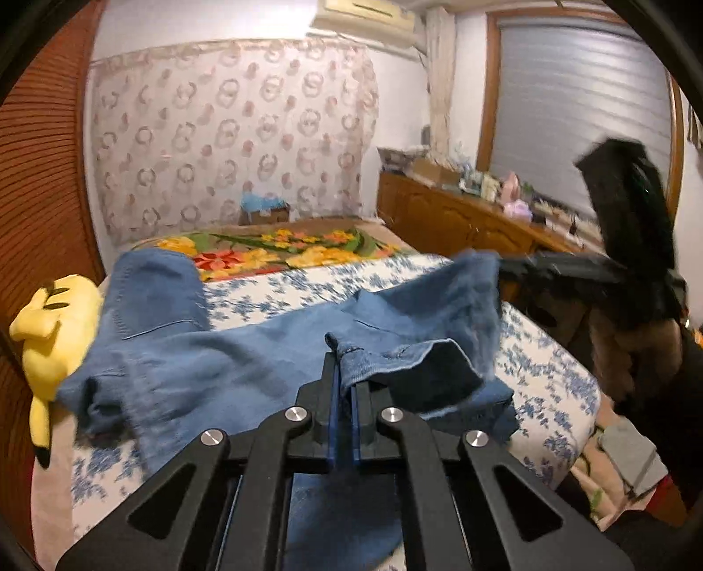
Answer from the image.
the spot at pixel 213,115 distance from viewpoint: 4.8 feet
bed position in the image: 542,351
